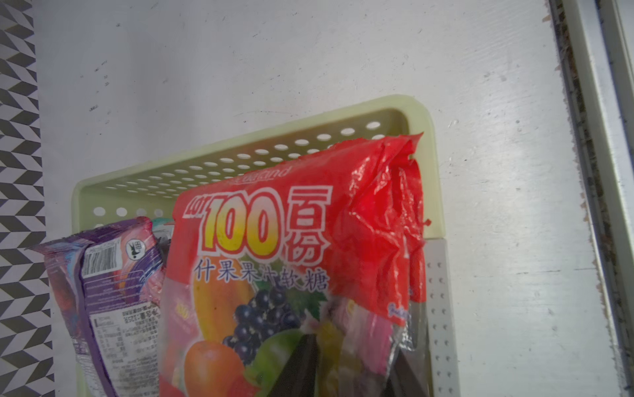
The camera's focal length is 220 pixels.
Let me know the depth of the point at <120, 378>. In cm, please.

13.7 centimeters

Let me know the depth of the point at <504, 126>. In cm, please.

16.3 centimeters

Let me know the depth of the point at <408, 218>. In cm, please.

8.6 centimeters

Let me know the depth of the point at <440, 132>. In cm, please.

17.7 centimeters

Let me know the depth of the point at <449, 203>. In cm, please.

17.4 centimeters

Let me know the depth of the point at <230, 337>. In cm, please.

10.7 centimeters

